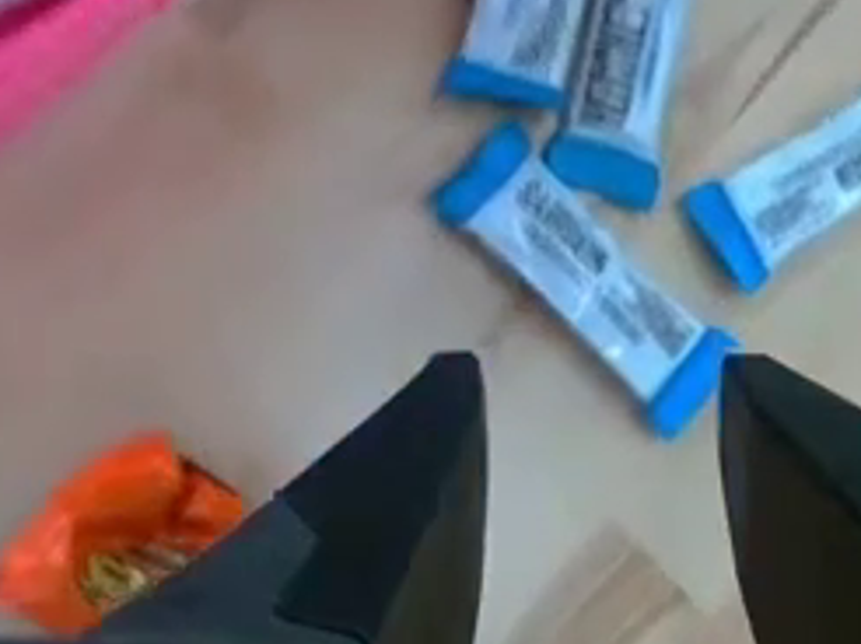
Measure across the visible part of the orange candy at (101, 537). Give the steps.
Physical size ~ 5.0 cm
Edge pixels: (5, 605), (200, 469)
Size in the image = sqrt((200 - 5)**2 + (605 - 469)**2) = 238 px
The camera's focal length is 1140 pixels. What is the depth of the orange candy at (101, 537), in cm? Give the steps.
Distance = focal length * physical size / size in the image = 1140 * 5.0 / 238 = 23.9 cm
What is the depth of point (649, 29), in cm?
33.2
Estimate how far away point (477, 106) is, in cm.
31.8
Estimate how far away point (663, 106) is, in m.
0.330
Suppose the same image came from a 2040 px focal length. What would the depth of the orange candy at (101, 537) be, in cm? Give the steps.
Distance = focal length * physical size / size in the image = 2040 * 5.0 / 238 = 42.9 cm
